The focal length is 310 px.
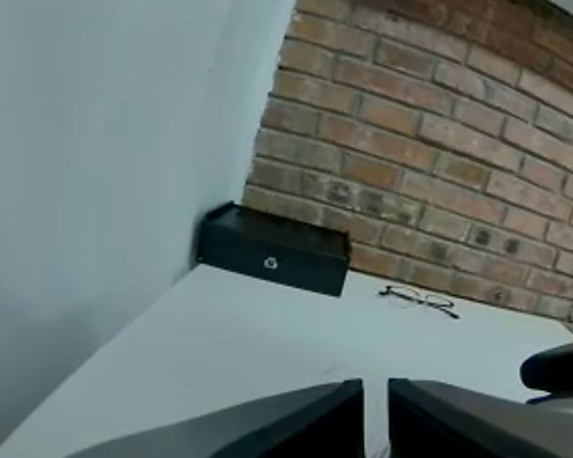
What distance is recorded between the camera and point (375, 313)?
48.2 centimetres

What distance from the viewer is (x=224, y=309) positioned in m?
0.414

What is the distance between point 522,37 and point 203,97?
0.633 metres

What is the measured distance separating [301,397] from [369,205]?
1.794ft

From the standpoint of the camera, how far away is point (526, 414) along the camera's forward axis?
0.185 ft

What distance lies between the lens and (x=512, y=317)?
54.7 centimetres

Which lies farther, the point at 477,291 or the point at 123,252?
the point at 477,291

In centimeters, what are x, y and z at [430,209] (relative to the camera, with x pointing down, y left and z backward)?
(-4.1, -29.1, -58.0)

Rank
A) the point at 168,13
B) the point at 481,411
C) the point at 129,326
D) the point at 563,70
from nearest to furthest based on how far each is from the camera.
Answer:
1. the point at 481,411
2. the point at 168,13
3. the point at 129,326
4. the point at 563,70

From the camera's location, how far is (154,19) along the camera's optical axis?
0.906 ft

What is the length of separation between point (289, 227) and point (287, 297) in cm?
14.9

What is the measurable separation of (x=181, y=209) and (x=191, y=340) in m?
0.194

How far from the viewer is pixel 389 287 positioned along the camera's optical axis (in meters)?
0.584

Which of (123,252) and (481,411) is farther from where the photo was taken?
(123,252)

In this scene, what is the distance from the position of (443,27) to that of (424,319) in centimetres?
57.5

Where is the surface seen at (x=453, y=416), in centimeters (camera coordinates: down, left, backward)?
(5.1, -4.1, -6.6)

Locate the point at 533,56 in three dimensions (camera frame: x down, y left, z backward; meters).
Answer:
(-0.380, -0.494, -0.462)

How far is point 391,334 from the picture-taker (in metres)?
0.428

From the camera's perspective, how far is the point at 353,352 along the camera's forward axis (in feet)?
1.221

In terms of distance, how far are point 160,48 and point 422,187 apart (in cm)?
50.0

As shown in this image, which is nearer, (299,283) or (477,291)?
(299,283)

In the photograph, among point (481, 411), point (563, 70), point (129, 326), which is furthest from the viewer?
point (563, 70)

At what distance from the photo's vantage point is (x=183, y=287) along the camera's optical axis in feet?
1.458
